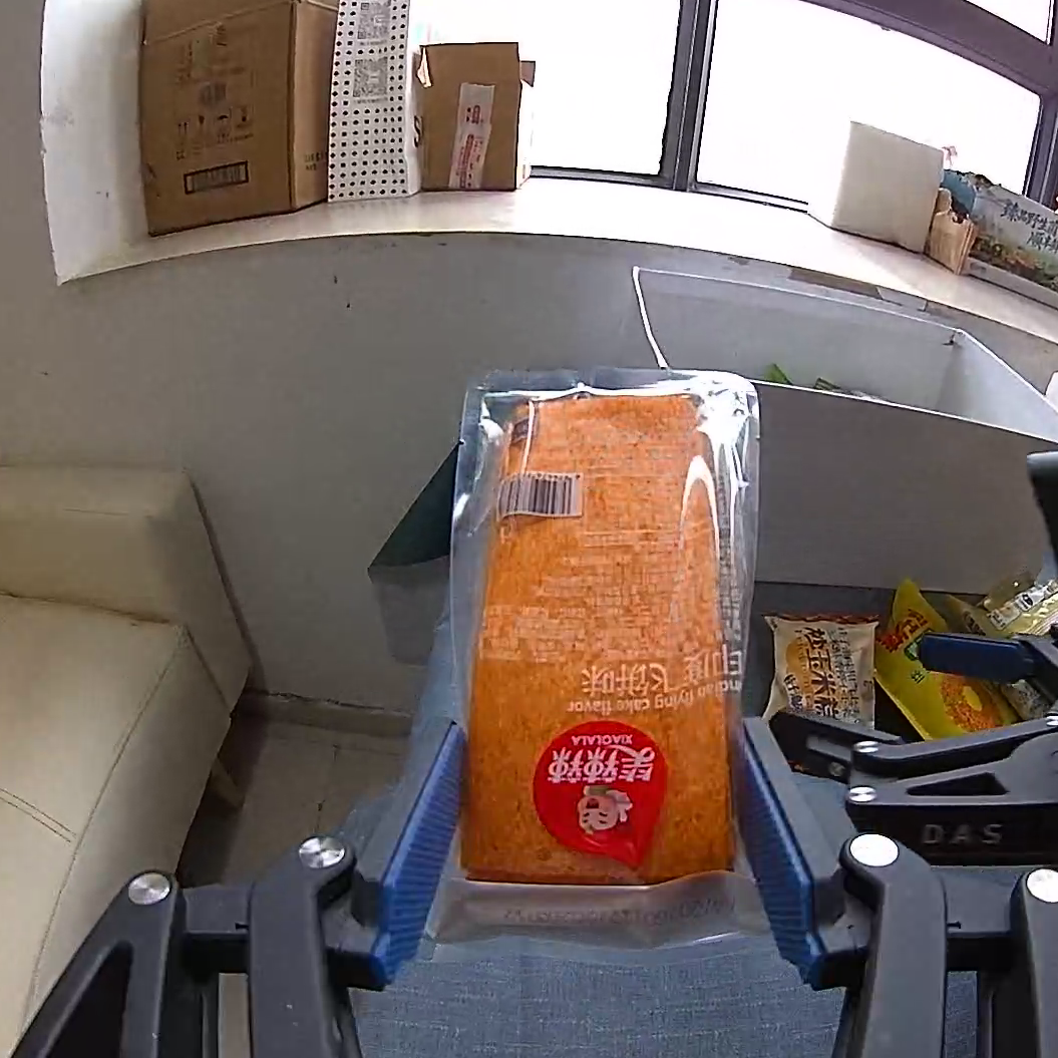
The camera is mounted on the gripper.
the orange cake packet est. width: 57 millimetres.
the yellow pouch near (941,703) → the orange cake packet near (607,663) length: 221 millimetres.
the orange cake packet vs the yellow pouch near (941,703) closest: The orange cake packet.
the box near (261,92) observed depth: 462 millimetres.
